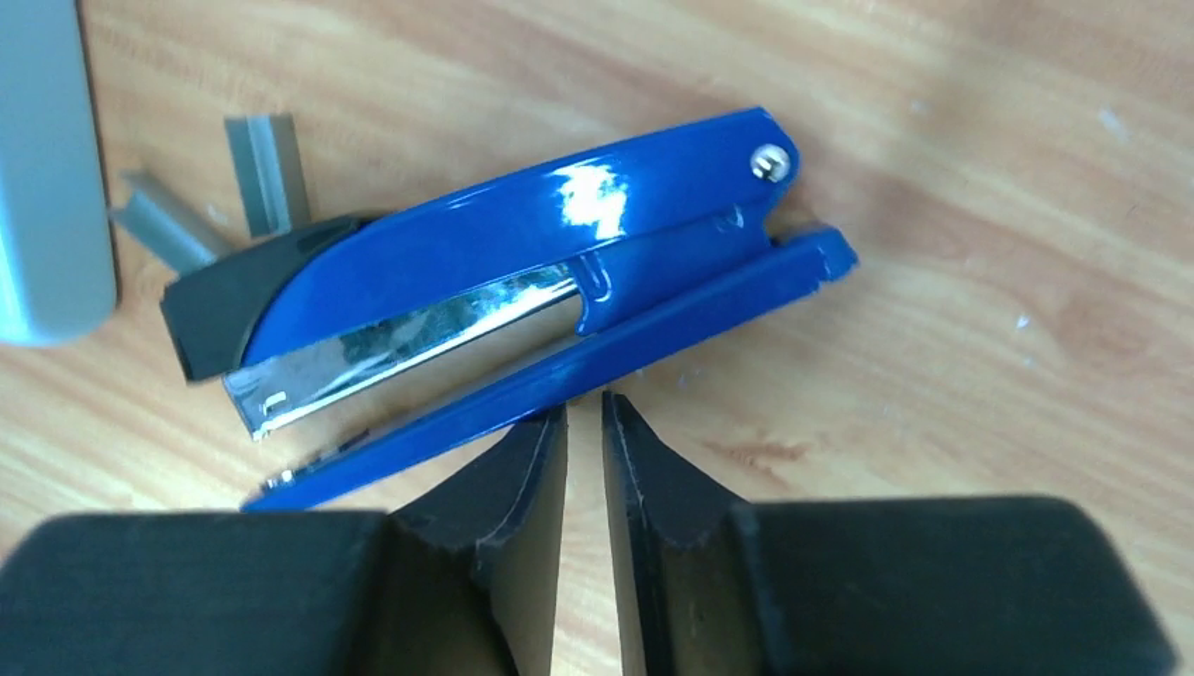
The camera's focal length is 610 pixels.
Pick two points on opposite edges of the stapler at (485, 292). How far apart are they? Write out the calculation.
Physical size ≈ 13.2 cm
Edges: (231, 397), (798, 165)
Size in the image = √((798 − 231)² + (397 − 165)²) = 613 px
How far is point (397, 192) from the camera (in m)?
0.145
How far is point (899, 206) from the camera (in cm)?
12.4
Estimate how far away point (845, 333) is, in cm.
13.4
